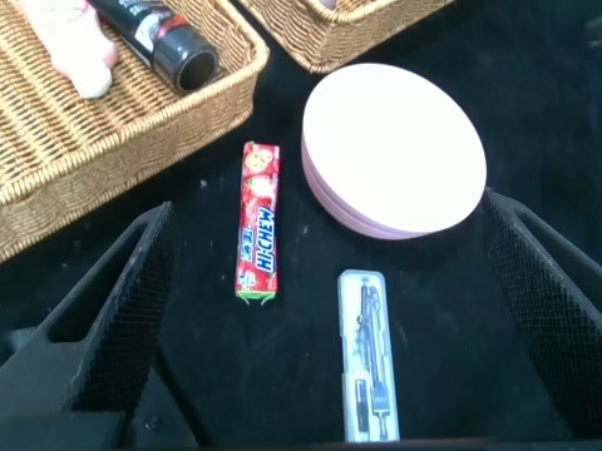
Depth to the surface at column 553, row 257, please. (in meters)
Somewhere near 0.090 meters.

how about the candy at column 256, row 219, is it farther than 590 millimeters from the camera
No

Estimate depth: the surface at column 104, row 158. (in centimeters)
Approximately 25.7 centimeters.

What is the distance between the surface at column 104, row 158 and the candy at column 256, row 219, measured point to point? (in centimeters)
Roughly 11.1 centimeters in a straight line.

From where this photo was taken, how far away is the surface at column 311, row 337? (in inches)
Roughly 11.7 inches from the viewpoint.

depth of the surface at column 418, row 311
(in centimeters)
32.8 centimeters or so.

